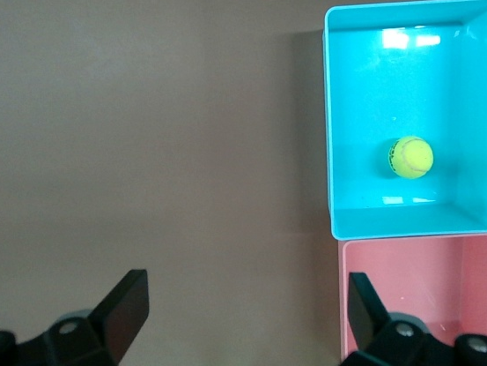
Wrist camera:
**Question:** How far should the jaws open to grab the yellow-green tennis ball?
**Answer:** ~6.4cm

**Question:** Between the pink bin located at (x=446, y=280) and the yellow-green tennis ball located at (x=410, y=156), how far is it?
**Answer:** ~26.2cm

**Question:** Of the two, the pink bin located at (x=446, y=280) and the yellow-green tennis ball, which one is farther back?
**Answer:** the pink bin

